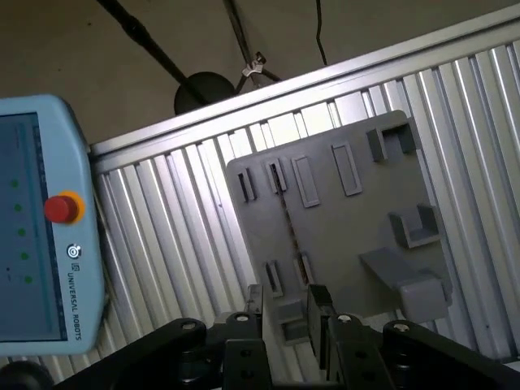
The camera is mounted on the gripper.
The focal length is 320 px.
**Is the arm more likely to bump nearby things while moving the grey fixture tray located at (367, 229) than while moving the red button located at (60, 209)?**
yes

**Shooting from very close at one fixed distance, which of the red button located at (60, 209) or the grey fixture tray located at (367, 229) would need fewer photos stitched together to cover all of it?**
the red button

